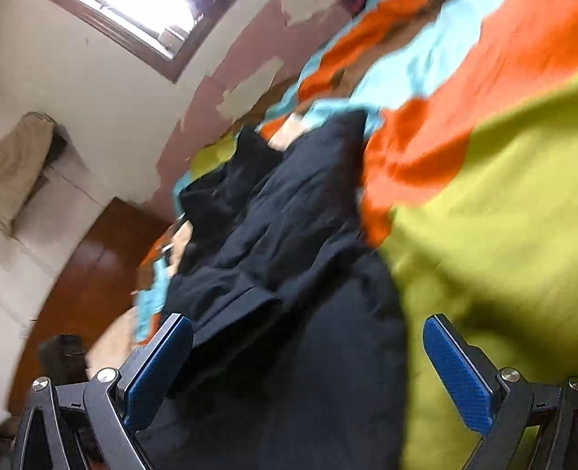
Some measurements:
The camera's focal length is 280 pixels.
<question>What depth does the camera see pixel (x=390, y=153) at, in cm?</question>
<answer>25.1 centimeters</answer>
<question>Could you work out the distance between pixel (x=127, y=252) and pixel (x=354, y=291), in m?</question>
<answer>1.569 meters</answer>
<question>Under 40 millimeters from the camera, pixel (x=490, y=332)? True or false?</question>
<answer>false</answer>
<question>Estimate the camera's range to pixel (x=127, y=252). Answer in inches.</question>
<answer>55.1 inches</answer>
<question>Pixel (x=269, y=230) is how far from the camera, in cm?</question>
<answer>29.2 centimeters</answer>
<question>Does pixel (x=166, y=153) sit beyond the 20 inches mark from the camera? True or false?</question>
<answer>true</answer>
